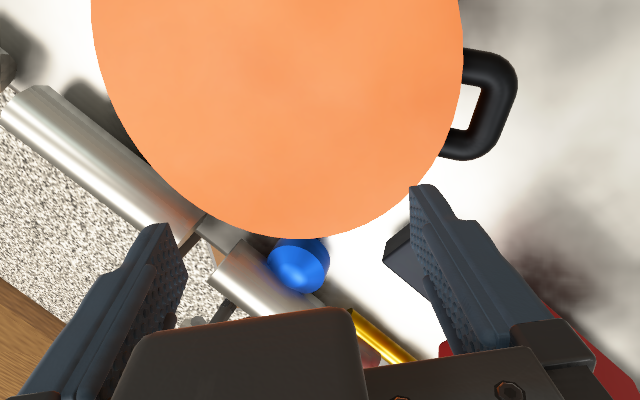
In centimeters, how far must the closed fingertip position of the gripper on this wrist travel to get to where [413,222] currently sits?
4.8

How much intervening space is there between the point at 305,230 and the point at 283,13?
14.4 centimetres

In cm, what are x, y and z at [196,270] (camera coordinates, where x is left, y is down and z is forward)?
(58.8, 33.5, 183.2)

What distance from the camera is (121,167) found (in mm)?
411

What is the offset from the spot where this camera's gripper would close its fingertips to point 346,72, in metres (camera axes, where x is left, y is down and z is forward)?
(-0.026, -0.086, 0.062)

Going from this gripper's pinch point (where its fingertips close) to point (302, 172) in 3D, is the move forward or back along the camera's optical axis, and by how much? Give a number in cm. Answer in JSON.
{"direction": "forward", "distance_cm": 10.2}

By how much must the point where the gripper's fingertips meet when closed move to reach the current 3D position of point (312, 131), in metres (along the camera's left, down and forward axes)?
(-0.006, -0.057, 0.086)

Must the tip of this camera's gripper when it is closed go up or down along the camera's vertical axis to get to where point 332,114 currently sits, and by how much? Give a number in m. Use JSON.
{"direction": "up", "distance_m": 0.065}

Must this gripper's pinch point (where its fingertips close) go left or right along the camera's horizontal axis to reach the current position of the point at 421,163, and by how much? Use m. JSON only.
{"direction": "right", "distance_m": 0.072}

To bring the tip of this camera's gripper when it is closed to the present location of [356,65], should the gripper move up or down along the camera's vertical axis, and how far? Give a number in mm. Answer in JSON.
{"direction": "up", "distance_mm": 89}

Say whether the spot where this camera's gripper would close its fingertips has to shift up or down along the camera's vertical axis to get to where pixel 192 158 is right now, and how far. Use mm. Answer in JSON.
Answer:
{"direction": "up", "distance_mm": 44}

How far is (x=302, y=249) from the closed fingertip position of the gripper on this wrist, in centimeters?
27.0

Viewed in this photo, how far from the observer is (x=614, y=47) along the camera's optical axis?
281mm

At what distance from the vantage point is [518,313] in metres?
0.088

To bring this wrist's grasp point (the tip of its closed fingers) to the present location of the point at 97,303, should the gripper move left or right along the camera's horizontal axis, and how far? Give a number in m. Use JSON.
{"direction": "left", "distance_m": 0.054}

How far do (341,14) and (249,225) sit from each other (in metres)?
0.163

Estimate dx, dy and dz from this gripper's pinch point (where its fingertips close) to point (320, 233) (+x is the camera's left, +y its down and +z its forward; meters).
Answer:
(-0.011, 0.011, 0.124)

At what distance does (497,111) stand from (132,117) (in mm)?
244

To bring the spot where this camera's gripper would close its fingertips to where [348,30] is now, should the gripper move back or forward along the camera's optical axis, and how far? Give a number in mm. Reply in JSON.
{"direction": "forward", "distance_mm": 51}

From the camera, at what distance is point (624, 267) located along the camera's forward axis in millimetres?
360
